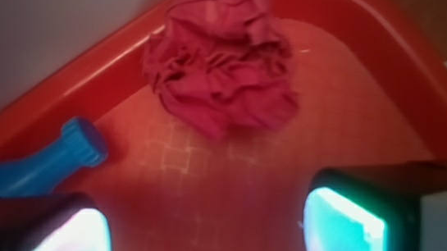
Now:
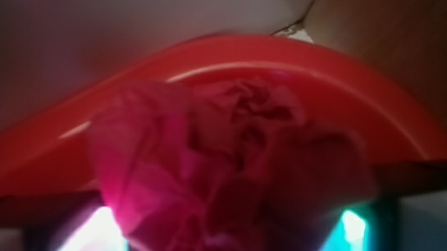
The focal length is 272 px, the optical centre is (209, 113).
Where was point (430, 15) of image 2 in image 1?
out of view
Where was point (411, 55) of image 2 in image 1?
out of view
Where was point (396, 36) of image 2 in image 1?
out of view
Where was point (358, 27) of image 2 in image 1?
out of view
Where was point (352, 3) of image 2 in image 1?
out of view
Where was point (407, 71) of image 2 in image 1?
out of view
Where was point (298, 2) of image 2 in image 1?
out of view
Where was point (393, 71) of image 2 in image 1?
out of view
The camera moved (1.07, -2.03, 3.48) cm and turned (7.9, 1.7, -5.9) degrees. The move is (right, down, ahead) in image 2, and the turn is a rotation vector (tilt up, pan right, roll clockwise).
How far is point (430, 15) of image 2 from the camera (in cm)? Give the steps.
Match in image 1: out of view, so can't triangulate
Depth ≈ 5.4 cm
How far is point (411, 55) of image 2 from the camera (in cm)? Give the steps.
Match in image 1: out of view, so can't triangulate
Depth ≈ 6.1 cm
